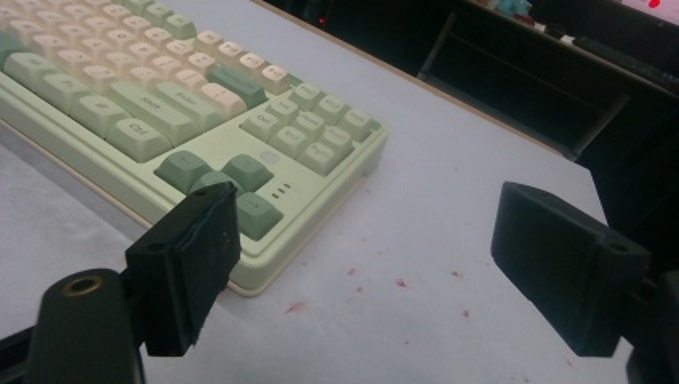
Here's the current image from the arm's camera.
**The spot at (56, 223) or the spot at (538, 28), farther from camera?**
The spot at (538, 28).

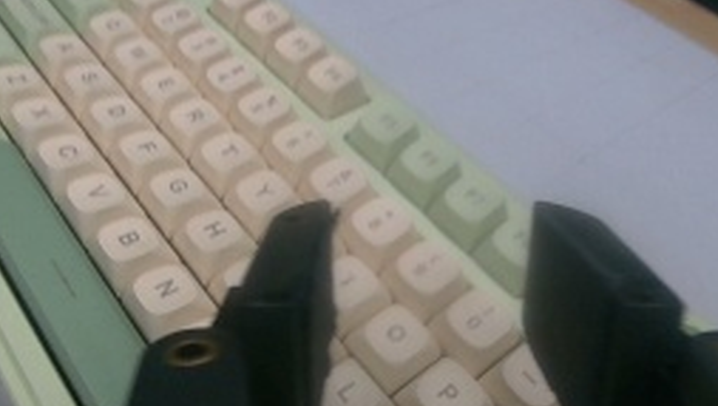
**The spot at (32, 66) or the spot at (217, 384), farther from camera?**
The spot at (32, 66).

